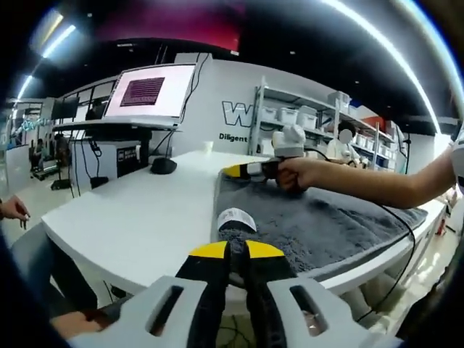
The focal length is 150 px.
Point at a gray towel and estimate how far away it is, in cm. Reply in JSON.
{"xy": [324, 230], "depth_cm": 16.3}
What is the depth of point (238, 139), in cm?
288.2
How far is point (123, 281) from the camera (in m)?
0.068
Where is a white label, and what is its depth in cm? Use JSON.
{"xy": [233, 214], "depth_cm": 16.3}
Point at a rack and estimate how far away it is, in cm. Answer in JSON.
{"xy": [338, 115], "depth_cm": 229.0}
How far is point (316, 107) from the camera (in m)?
2.590
